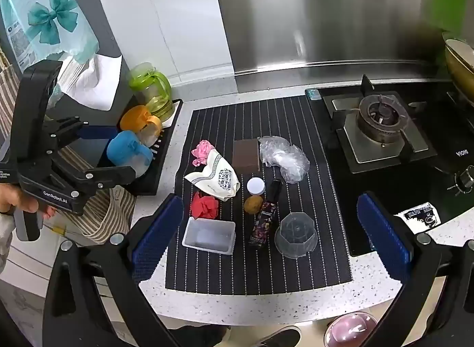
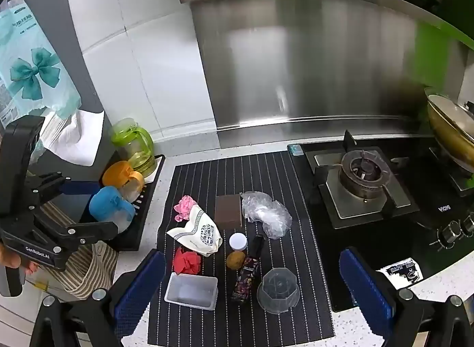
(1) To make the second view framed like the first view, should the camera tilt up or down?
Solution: down
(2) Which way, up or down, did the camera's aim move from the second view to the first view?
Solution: down
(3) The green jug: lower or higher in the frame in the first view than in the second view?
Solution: higher
